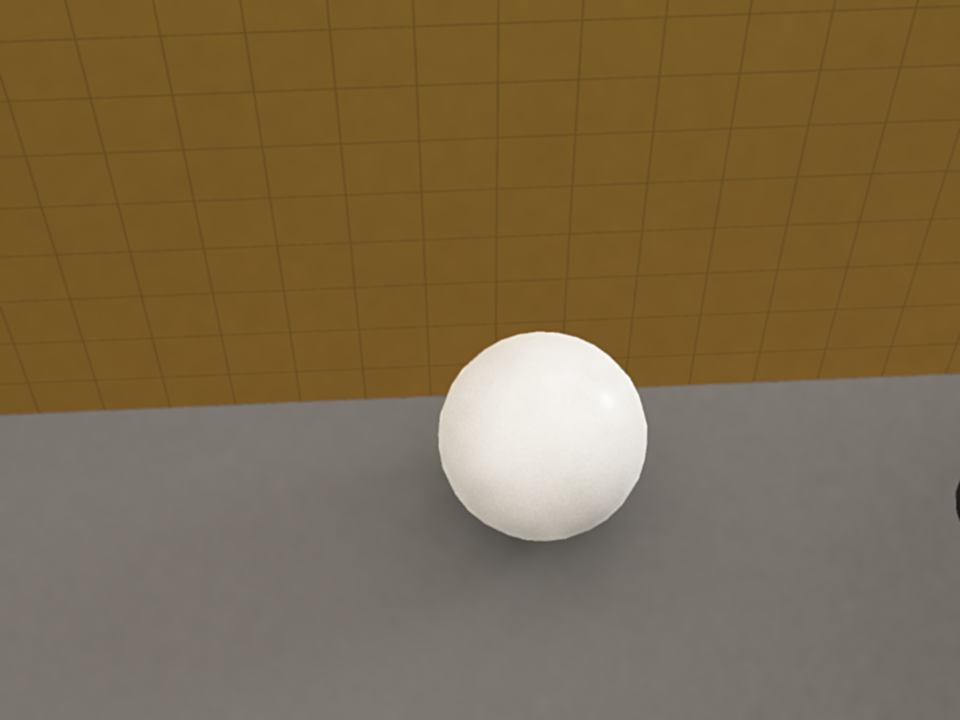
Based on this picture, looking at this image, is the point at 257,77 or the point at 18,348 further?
the point at 18,348

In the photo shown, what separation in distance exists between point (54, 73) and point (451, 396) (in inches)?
19.72

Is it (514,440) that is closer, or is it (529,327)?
(514,440)

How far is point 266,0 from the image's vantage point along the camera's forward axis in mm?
910

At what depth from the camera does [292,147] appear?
100.1 centimetres

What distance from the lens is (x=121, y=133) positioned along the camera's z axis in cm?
98.5

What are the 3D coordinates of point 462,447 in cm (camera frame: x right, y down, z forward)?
(-0.5, 2.5, 51.2)

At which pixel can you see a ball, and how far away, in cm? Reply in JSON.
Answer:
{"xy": [542, 436], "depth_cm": 50.0}

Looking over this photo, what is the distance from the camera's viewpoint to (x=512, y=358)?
20.20 inches

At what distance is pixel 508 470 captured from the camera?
1.652 ft

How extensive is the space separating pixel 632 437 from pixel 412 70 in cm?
48.3

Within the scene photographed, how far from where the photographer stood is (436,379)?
1193mm

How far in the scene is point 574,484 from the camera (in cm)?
50.4

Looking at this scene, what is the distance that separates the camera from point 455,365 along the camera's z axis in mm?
1181

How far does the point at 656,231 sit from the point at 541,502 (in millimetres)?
590

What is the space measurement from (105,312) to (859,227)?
466 millimetres

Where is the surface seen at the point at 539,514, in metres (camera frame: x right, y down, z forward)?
(0.017, 0.044, 0.509)

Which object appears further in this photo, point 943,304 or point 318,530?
point 943,304
